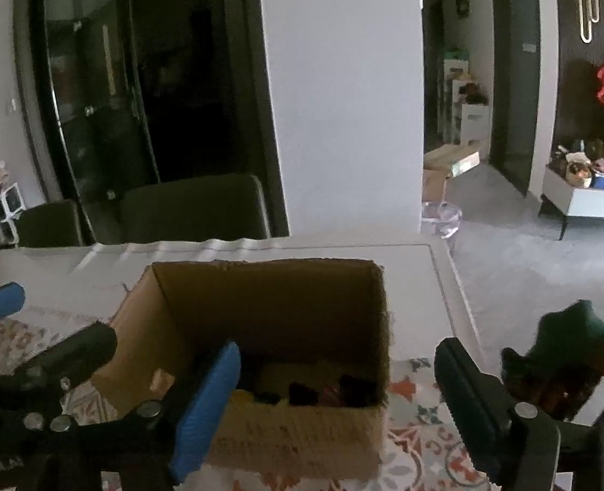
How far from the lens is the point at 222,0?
3.954ft

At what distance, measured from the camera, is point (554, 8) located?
1272 mm

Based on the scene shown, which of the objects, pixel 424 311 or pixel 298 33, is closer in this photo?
pixel 424 311

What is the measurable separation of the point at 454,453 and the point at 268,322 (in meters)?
0.233

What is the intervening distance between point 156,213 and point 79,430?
2.342 feet

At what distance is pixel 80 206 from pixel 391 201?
5.953ft

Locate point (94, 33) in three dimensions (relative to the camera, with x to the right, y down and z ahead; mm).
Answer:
(-1115, -1089, 1224)

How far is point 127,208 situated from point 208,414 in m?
0.758

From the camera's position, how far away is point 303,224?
4.955ft

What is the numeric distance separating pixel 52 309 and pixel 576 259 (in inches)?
93.94

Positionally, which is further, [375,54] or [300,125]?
[300,125]

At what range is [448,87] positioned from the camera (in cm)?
321.0

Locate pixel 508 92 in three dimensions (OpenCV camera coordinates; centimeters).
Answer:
(192.4, -148.4, 248.8)

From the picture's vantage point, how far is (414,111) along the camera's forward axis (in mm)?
1179

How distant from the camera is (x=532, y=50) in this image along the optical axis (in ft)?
6.156

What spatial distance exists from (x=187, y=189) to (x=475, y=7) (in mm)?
3724

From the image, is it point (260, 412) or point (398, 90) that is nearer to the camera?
point (260, 412)

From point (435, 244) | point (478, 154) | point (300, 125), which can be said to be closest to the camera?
point (435, 244)

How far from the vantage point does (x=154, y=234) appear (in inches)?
28.59

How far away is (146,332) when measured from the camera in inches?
11.98

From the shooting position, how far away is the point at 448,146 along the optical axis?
75.35 inches

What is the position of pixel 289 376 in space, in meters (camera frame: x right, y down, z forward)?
(-0.016, 0.148, 0.359)

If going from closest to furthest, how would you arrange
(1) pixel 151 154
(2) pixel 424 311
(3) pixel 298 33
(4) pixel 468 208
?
(2) pixel 424 311
(3) pixel 298 33
(1) pixel 151 154
(4) pixel 468 208
